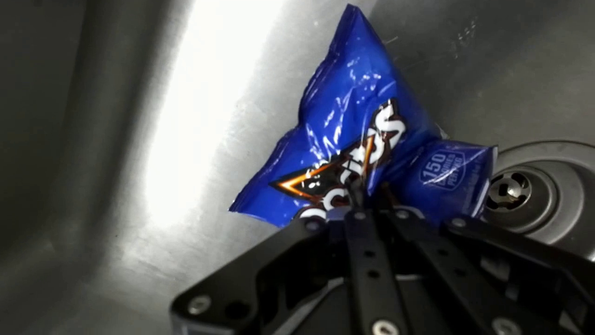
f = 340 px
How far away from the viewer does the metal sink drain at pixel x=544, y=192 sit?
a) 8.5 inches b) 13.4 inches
a
